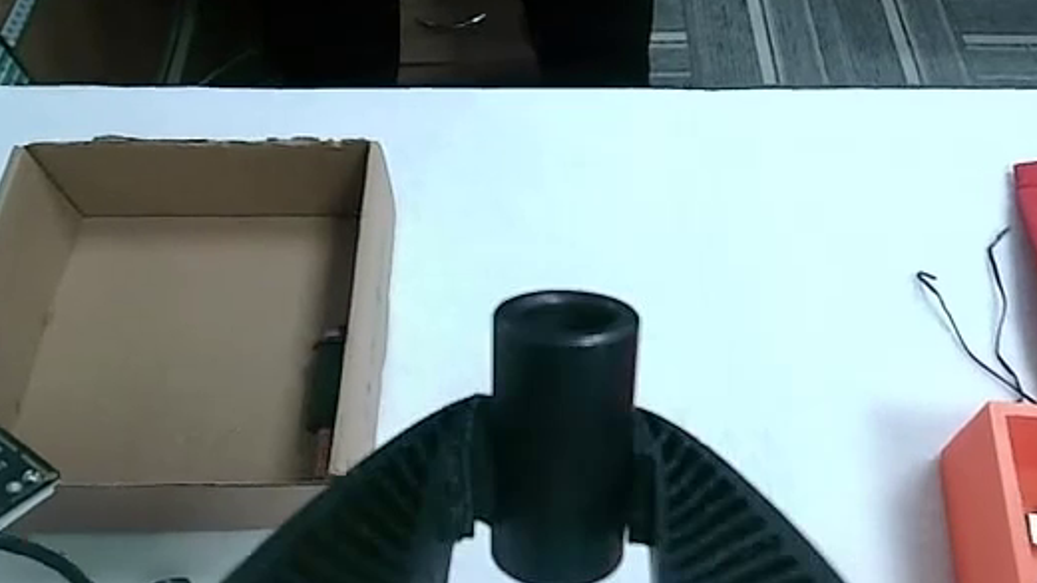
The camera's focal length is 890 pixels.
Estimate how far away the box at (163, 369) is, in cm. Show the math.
Real size ~ 15.7 cm
Endpoints: (163, 142), (163, 528)
Apparent size = 528 - 142 = 386 px
Distance from the camera = focal length * real size / apparent size = 890 * 15.7 / 386 = 36.2 cm
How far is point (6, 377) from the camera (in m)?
0.355
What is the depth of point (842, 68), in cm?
134.0
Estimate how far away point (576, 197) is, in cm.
42.3
